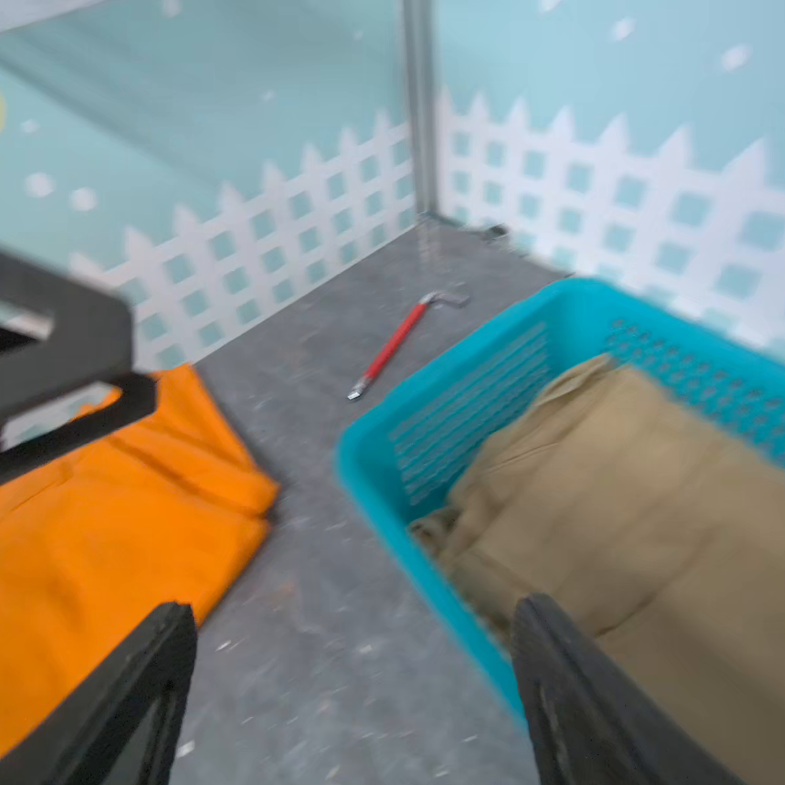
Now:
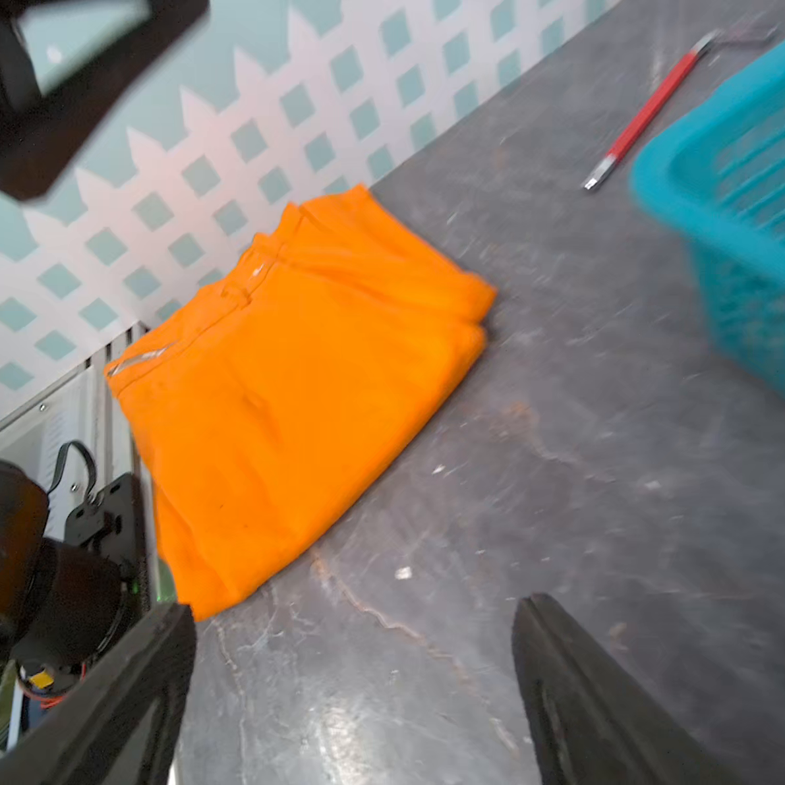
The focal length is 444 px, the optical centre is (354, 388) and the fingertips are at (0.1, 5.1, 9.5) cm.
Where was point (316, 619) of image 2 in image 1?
out of view
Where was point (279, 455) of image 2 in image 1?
[81, 645]
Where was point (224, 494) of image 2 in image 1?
[18, 694]
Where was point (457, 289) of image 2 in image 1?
[247, 486]
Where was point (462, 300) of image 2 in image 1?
[250, 496]
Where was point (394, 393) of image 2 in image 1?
[189, 579]
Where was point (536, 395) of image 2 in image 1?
[301, 574]
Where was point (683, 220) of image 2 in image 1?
[354, 496]
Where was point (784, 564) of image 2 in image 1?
[430, 704]
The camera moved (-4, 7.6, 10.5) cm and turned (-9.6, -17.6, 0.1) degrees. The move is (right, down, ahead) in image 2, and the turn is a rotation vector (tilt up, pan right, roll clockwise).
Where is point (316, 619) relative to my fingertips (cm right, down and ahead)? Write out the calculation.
Match in image 1: out of view, so can't triangulate
Depth by eye ~ 25.4 cm
Right of the camera ~ -2.2 cm
Down from the camera ~ 12.3 cm
From the fingertips = (right, down, depth) - fingertips = (-2.2, 12.3, 25.4) - (0.1, 5.1, 9.5) = (-2.3, 7.2, 15.9) cm
Between the fingers? no
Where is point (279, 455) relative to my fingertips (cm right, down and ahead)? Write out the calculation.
Match in image 1: (81, 645)
Lens distortion: small, but non-square pixels can throw off triangulation
Depth by eye ~ 30.3 cm
Right of the camera ~ -5.1 cm
Down from the camera ~ 4.3 cm
From the fingertips = (right, down, depth) - fingertips = (-5.1, 4.3, 30.3) - (0.1, 5.1, 9.5) = (-5.2, -0.8, 20.8) cm
Between the fingers? no
